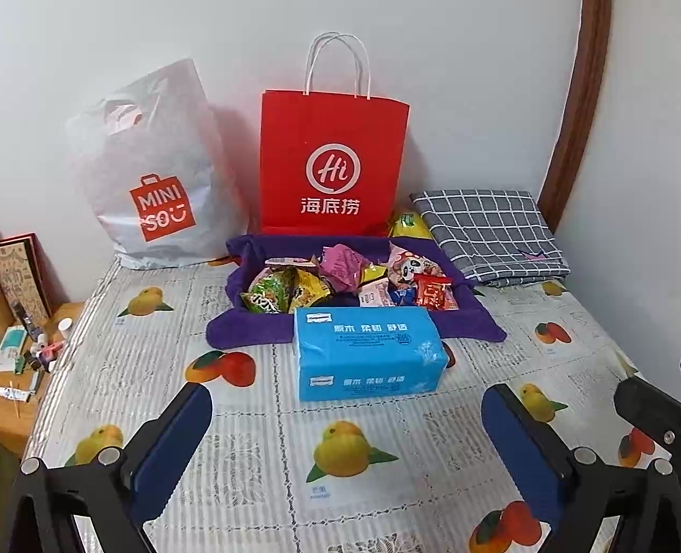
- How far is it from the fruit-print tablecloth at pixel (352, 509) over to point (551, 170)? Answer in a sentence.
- The distance separating the fruit-print tablecloth at pixel (352, 509) and point (551, 170) is roughly 83.9 cm.
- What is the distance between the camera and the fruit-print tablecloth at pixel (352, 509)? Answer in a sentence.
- The distance from the camera to the fruit-print tablecloth at pixel (352, 509) is 22.6 cm.
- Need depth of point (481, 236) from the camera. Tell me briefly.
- The distance from the camera to point (481, 236) is 61.0 cm.
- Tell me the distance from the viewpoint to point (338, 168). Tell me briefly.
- From the lens, point (338, 168) is about 49.5 cm away.
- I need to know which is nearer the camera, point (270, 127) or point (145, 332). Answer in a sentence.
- Between point (145, 332) and point (270, 127), the nearer to the camera turns out to be point (145, 332).
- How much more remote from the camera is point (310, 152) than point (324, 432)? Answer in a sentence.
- The depth offset of point (310, 152) relative to point (324, 432) is 18.0 cm.
